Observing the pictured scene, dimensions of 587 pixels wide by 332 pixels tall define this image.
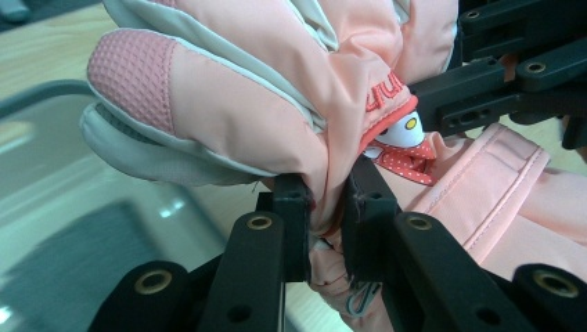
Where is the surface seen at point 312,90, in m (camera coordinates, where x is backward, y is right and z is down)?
(-0.082, 0.005, -0.021)

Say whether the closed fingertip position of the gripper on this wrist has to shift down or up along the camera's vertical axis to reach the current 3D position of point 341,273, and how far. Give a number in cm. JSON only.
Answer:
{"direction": "down", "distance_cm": 3.0}

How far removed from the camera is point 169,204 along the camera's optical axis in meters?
0.27

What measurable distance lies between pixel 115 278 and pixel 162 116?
0.714ft

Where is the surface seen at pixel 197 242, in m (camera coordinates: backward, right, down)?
(-0.262, -0.084, 0.067)

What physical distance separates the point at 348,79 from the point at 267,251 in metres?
0.05

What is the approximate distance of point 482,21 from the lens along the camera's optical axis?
0.404ft

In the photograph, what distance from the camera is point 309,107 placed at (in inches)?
3.36

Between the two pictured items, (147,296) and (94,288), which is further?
(94,288)

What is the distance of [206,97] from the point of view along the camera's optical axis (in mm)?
74

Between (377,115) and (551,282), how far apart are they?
5.6cm

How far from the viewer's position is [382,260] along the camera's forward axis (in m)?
0.08

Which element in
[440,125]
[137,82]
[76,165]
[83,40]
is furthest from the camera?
[83,40]

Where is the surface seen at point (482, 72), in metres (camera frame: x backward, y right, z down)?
(-0.085, 0.054, -0.027)

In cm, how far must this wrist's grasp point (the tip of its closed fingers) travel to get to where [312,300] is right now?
18.8

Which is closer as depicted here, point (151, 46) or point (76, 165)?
point (151, 46)

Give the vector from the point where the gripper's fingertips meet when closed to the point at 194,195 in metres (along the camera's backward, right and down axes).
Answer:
(-0.168, -0.102, 0.020)

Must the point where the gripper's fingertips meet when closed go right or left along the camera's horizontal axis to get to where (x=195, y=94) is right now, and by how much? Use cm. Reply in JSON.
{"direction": "left", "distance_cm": 3.4}

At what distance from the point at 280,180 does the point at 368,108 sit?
0.03m

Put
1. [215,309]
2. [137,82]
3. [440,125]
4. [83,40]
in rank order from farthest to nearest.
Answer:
[83,40] > [440,125] > [137,82] > [215,309]

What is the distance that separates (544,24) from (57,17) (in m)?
0.44

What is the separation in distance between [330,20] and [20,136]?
24.6cm

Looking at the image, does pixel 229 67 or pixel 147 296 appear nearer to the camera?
pixel 147 296

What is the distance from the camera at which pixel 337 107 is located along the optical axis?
84 millimetres

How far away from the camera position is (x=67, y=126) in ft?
0.76

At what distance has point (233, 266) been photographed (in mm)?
56

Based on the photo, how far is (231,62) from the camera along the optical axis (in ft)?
0.25
